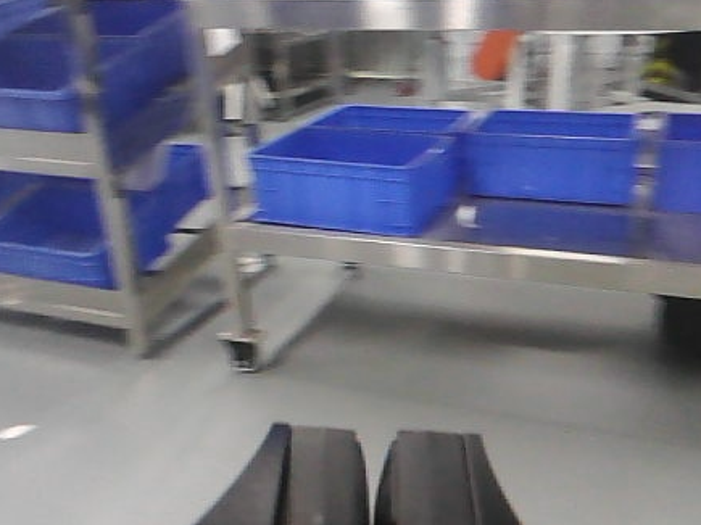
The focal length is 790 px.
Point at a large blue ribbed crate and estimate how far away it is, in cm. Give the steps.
Location: (373, 182)
Edges: (255, 173), (454, 188)
Span in the image = √((454 - 255)² + (188 - 173)²) = 200 px
Physical span ≈ 45.7 cm
Depth = focal length · physical span / span in the image = 790 · 45.7 / 200 = 180.5 cm
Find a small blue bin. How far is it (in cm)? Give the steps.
Location: (526, 155)
Edges: (466, 153), (635, 160)
Span in the image = √((635 - 466)² + (160 - 153)²) = 169 px
Physical span ≈ 37.1 cm
Depth = focal length · physical span / span in the image = 790 · 37.1 / 169 = 173.4 cm
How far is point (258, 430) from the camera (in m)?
1.761
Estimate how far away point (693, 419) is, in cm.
177.0
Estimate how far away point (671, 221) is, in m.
1.642
